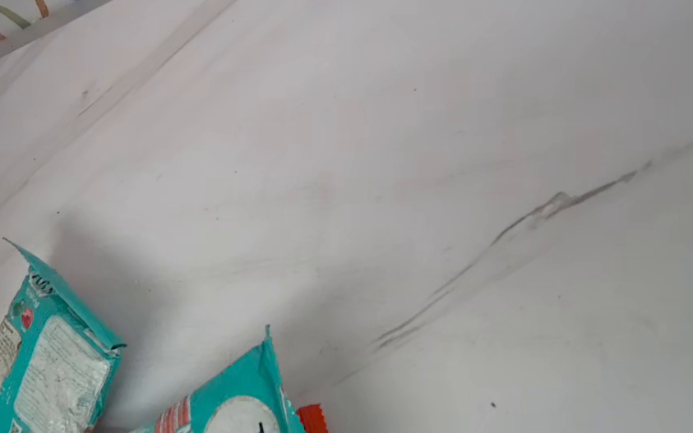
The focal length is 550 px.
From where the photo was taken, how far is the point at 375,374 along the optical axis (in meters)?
0.25

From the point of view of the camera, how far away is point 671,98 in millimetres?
243

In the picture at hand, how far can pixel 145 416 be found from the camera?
28.3cm

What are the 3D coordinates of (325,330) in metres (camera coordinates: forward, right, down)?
(0.261, -0.012, 0.051)

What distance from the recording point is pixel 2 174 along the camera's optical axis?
1.373ft

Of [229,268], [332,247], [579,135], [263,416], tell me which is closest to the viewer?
[263,416]

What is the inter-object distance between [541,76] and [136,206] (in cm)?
23.4

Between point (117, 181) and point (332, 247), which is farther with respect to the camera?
point (117, 181)

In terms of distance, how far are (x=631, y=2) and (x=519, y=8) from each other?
4.3 centimetres

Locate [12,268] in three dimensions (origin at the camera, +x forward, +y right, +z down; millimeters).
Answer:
(372, -251, 35)

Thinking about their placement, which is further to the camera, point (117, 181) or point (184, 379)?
point (117, 181)

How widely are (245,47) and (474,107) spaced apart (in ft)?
0.50

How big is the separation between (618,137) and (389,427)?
0.461ft

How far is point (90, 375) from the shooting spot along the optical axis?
0.26 m

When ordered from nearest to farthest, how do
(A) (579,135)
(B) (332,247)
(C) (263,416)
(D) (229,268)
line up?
(C) (263,416) → (A) (579,135) → (B) (332,247) → (D) (229,268)

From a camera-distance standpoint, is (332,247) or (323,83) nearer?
(332,247)

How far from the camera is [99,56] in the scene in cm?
41.4

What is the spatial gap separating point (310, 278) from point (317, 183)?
0.158ft

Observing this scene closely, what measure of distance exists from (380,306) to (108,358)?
0.14 meters

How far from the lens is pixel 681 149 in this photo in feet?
0.77

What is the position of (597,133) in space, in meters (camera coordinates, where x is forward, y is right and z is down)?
(0.248, 0.095, -0.029)

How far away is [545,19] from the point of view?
0.904 ft

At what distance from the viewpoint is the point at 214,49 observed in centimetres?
36.1
